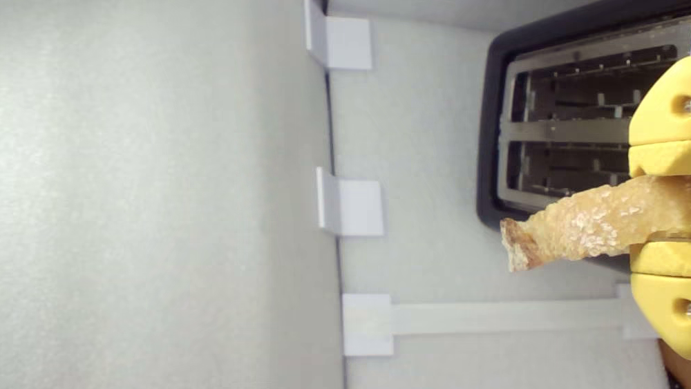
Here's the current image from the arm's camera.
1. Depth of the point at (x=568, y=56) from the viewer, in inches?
19.6 inches
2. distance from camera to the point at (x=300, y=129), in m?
0.602 metres
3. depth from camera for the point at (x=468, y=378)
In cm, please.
62.6 centimetres
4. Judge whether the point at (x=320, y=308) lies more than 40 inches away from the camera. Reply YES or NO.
NO
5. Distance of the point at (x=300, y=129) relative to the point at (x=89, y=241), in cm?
28.6 centimetres
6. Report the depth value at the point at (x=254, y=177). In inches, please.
19.8 inches
